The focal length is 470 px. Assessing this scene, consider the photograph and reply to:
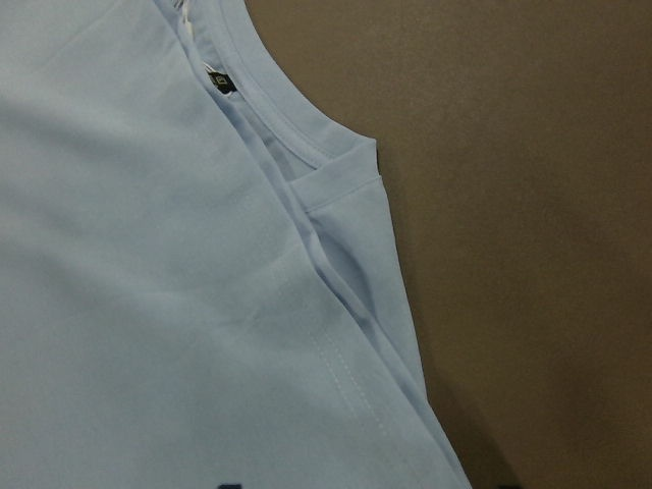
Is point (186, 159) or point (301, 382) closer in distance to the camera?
point (301, 382)

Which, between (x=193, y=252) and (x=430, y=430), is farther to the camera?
(x=193, y=252)

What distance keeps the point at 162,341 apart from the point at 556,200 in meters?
0.184

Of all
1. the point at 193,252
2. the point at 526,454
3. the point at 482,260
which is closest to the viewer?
the point at 526,454

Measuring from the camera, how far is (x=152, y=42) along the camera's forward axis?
27.9cm

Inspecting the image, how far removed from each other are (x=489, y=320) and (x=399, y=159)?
0.265 ft

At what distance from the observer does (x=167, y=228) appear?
0.779 feet

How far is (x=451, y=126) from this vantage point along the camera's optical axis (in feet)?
0.694

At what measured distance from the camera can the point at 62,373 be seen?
23.3 cm

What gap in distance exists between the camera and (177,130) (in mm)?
253

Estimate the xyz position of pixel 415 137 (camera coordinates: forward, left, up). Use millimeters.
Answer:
(215, -40, 48)

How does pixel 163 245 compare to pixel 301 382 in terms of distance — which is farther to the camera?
pixel 163 245

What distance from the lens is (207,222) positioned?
23.1 cm

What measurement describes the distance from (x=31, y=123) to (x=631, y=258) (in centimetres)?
32.8

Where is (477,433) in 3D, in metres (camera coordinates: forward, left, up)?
(0.175, -0.056, -0.071)

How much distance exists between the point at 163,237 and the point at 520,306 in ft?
0.552

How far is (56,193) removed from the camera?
267 mm

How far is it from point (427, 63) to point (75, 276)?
208mm

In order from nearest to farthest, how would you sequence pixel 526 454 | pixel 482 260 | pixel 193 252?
pixel 526 454 < pixel 482 260 < pixel 193 252

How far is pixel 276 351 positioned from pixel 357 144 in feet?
0.333

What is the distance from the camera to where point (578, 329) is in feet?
0.573

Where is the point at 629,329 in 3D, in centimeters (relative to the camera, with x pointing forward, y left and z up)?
(17.0, -10.9, -3.1)

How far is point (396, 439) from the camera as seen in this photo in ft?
0.595
